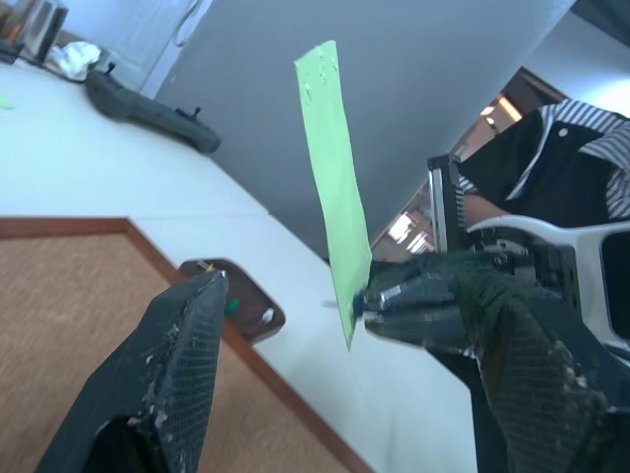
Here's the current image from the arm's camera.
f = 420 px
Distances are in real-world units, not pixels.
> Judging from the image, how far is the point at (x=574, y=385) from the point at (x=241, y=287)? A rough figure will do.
Somewhere around 32 cm.
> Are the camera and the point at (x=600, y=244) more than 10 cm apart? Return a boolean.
true
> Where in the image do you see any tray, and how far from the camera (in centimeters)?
(x=233, y=304), 33 cm
